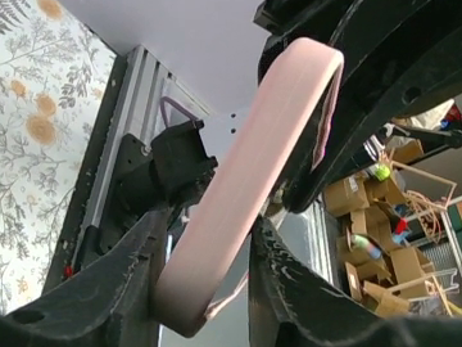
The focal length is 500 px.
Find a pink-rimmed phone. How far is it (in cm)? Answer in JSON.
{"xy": [295, 84], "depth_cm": 11.0}
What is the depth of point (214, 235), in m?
0.10
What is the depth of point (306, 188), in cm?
24.3
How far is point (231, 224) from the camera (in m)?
0.10
